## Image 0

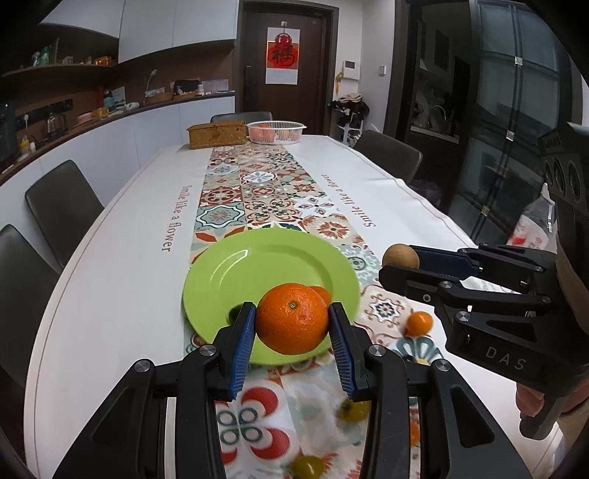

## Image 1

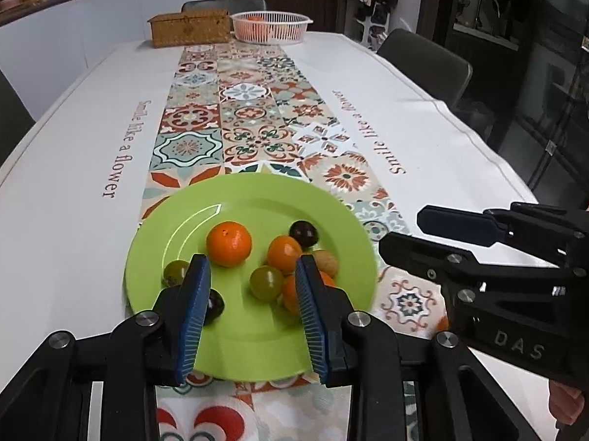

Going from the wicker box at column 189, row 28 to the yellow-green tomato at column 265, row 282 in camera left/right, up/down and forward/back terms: 20.4 centimetres right, 56.6 centimetres down and 60.8 centimetres back.
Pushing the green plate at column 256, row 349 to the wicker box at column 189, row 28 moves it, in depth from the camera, farther
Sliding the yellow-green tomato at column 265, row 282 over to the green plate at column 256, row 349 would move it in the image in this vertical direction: down.
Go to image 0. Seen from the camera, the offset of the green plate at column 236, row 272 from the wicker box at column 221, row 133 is 22.1 centimetres right, 52.2 centimetres down and 53.8 centimetres back.
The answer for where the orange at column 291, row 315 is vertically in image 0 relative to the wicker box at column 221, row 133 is down.
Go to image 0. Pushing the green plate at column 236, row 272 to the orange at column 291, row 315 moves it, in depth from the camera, closer
